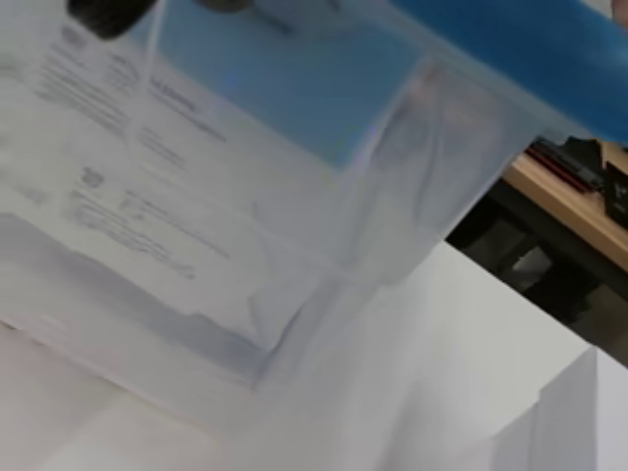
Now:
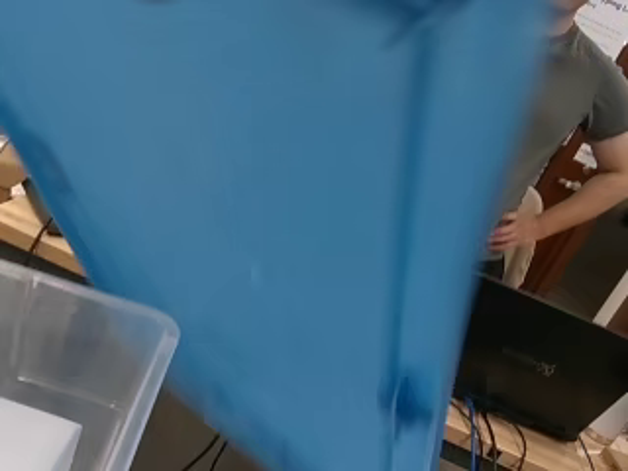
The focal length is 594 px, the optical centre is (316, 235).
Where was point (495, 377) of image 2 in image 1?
out of view
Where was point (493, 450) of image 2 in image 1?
out of view
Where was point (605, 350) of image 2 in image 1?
out of view
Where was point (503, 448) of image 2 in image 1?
out of view
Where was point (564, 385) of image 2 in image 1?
out of view
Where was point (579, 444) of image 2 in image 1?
out of view
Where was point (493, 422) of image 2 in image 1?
out of view
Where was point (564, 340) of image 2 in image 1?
out of view
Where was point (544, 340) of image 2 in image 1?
out of view
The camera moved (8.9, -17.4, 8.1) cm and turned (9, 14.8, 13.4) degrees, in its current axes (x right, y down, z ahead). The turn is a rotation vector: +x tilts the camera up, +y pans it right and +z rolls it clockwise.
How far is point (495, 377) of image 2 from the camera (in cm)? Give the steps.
Match in image 1: out of view, so can't triangulate
Depth: about 101.2 cm
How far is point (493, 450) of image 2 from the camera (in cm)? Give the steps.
Match in image 1: out of view, so can't triangulate
Depth: about 98.6 cm
